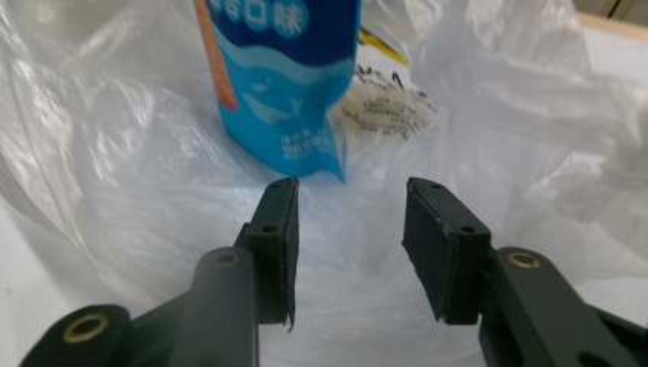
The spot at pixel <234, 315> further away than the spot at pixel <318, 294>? no
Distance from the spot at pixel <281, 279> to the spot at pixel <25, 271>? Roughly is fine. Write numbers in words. one hundred eighty-five millimetres
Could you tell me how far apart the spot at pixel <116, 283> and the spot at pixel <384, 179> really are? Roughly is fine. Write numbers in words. one hundred fifty-six millimetres
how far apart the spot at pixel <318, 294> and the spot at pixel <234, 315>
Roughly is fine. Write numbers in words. one hundred ten millimetres
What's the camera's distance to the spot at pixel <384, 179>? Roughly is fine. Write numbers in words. two hundred two millimetres
